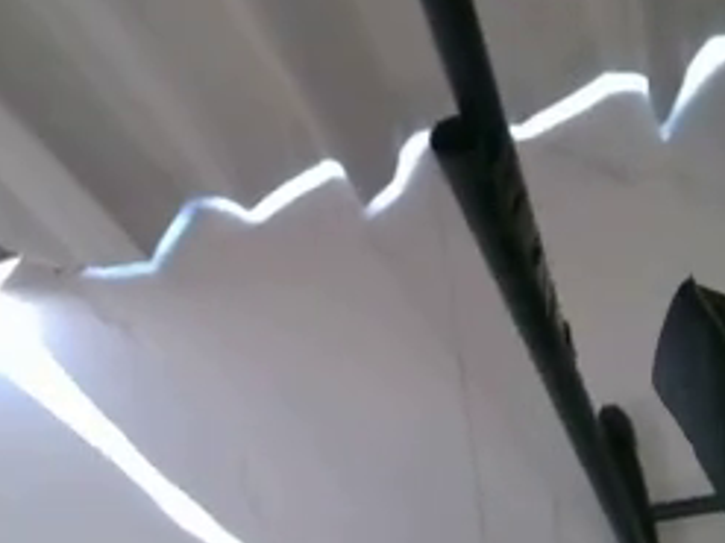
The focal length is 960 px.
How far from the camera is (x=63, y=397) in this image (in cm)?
145.5

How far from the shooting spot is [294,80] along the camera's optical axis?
129.6 cm

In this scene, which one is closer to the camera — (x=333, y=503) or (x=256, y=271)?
(x=333, y=503)

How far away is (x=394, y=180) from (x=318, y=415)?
0.38 metres

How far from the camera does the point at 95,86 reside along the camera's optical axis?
131.8 cm

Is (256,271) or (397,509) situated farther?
(256,271)

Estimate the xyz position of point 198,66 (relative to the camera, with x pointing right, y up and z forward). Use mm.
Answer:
(-225, 278, 1303)

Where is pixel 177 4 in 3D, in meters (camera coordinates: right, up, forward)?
(-0.235, 0.337, 1.214)

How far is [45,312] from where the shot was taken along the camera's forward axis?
61.44 inches

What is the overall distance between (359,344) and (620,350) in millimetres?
337

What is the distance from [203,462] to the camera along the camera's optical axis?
4.302 ft

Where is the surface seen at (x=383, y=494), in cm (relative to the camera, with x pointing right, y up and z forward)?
(2.4, -28.0, 120.4)

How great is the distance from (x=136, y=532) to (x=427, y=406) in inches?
17.24

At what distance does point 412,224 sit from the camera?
1.41 metres

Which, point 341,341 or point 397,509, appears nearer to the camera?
point 397,509

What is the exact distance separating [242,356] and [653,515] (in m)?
0.59

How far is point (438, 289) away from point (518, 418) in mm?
225

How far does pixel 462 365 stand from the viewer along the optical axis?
1.27 m

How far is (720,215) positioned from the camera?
4.142ft

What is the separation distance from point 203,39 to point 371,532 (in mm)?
668

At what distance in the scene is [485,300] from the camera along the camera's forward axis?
1.29m
